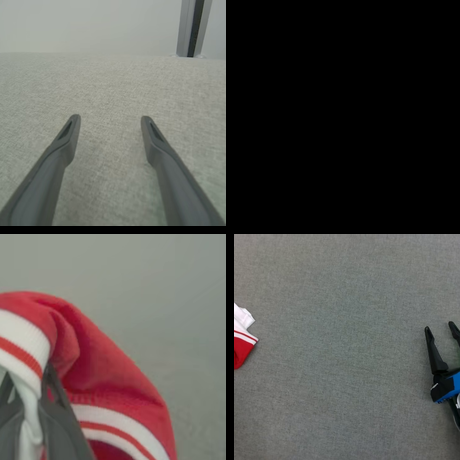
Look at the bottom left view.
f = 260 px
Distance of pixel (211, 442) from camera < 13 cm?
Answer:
nope
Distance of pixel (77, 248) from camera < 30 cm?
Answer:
nope
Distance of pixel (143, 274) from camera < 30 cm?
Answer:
nope
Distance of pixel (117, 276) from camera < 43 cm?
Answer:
nope
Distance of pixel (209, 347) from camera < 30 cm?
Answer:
nope
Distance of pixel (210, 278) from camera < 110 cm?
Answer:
yep
